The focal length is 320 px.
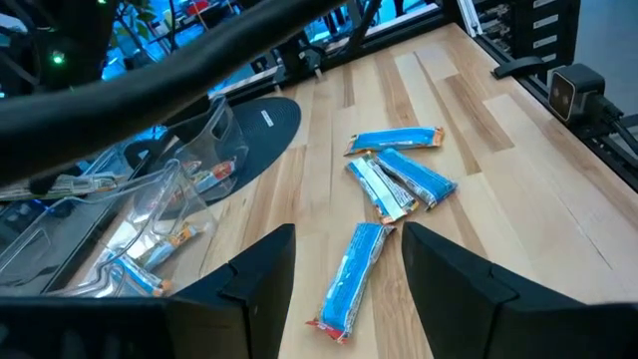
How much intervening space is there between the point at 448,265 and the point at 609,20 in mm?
2742

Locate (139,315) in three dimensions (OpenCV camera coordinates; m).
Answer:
(-0.020, 0.014, 0.035)

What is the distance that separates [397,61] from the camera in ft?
2.122

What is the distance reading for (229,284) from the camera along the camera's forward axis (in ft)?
0.213

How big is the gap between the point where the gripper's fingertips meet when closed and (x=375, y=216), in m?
0.257

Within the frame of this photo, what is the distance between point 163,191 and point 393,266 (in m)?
0.264

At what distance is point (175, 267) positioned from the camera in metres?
0.427

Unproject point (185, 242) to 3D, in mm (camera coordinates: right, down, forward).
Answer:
(-192, 85, 458)

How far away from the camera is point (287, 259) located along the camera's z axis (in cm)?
9.0

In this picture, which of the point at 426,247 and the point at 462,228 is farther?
the point at 462,228

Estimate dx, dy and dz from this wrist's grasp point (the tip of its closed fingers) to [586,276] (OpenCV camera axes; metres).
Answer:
(0.186, 0.050, 0.126)

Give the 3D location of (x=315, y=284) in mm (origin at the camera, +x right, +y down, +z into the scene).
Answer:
(-6, 102, 324)

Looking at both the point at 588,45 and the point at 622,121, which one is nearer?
the point at 622,121

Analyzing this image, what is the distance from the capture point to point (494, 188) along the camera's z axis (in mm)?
325

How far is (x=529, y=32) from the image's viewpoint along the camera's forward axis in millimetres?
678

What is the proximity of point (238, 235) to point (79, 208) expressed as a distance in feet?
1.438

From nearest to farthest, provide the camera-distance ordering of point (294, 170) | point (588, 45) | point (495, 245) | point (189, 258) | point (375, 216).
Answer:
1. point (495, 245)
2. point (375, 216)
3. point (189, 258)
4. point (294, 170)
5. point (588, 45)

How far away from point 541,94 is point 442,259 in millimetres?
434

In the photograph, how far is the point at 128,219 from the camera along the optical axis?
22.87 inches

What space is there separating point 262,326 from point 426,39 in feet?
2.381

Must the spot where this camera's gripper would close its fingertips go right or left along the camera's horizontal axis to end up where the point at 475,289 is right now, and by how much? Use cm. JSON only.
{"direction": "right", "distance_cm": 2.1}

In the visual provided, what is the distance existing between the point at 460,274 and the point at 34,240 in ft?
2.139

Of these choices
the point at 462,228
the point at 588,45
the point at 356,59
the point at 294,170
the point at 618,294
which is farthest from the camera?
the point at 588,45

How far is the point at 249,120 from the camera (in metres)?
0.712

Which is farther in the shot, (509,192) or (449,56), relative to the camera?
(449,56)

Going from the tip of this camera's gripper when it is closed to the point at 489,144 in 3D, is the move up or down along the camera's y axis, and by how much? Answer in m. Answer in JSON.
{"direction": "up", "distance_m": 0.064}

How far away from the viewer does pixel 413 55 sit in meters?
0.637
